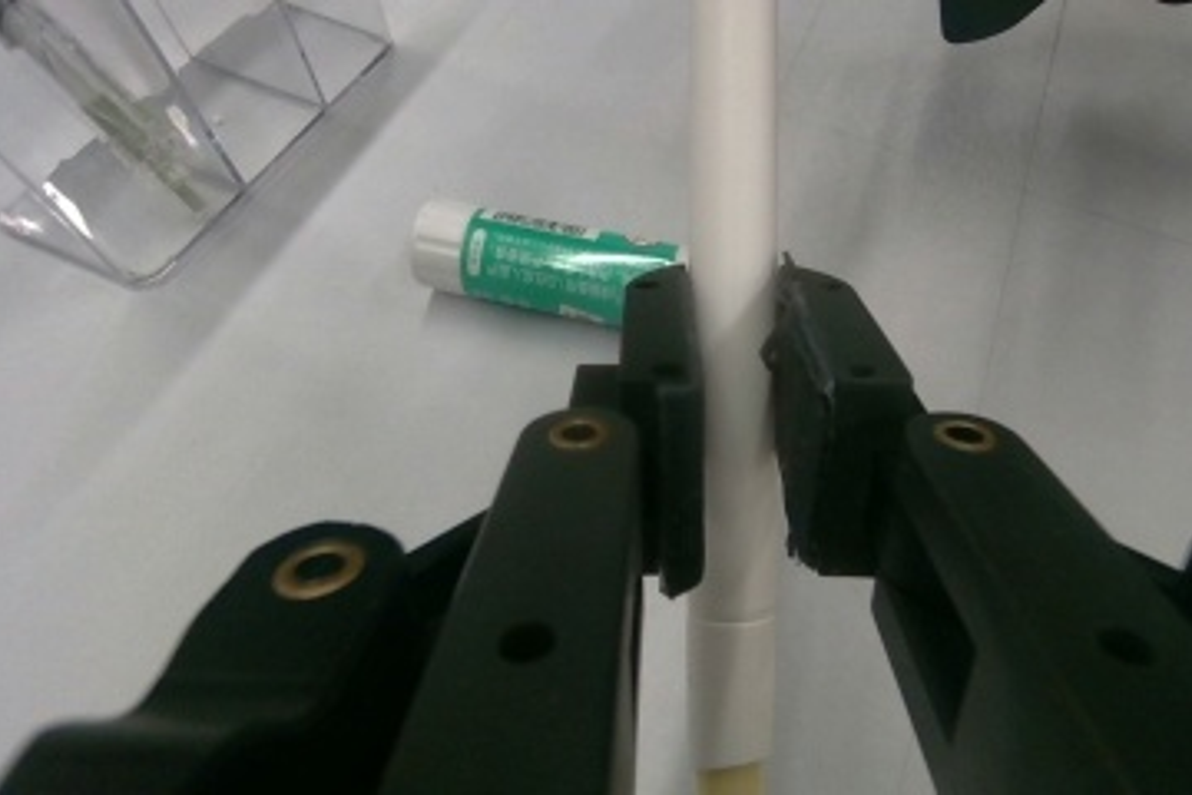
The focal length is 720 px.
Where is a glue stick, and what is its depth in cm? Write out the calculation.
Pixel: (495, 256)
Edge pixels: (535, 310), (553, 222)
Span in pixels = sqrt((553 - 535)^2 + (310 - 222)^2) = 90 px
Physical span: about 2.4 cm
Depth = focal length * physical span / span in pixels = 720 * 2.4 / 90 = 19.2 cm
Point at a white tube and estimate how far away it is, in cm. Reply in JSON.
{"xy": [736, 538], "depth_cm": 9.4}
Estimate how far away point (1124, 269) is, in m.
0.23
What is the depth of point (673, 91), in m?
0.26
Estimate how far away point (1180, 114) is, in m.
0.27
